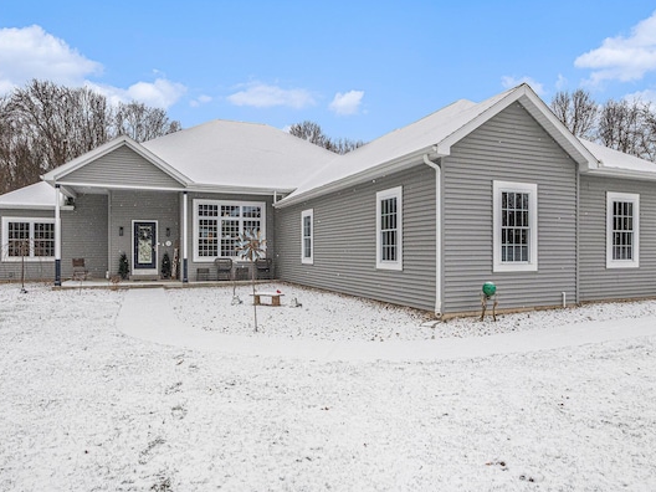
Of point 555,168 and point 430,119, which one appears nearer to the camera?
point 555,168

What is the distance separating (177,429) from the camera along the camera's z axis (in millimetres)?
3775

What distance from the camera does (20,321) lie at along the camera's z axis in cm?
917

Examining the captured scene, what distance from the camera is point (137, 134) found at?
35063 mm

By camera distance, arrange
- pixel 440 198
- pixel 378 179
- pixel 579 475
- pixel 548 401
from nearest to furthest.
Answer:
1. pixel 579 475
2. pixel 548 401
3. pixel 440 198
4. pixel 378 179

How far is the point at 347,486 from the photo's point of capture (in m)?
2.83

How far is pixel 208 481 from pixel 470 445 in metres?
1.82

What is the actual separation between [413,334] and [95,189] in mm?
13941

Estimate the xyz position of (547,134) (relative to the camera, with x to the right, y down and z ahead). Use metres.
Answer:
(4.61, -2.34, 9.77)

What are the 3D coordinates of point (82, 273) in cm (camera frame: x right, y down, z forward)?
(-865, 98, 1694)

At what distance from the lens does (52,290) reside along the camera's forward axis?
14782mm

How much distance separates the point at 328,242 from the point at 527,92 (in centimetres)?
655

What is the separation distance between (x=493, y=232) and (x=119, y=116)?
32090 millimetres

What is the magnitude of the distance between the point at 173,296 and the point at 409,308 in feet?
23.1

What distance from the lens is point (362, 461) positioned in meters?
3.16

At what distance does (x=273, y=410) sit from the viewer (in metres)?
4.16

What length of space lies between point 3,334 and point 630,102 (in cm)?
3627

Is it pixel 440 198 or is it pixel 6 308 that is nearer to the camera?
pixel 440 198

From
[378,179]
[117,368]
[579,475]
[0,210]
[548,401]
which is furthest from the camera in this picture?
[0,210]

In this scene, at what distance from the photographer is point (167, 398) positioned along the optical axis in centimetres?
454

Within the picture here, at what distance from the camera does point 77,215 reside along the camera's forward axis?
18.1 m

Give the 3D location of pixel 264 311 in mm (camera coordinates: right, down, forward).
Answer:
(-1384, 1418, 10329)

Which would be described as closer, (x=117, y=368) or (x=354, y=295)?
(x=117, y=368)
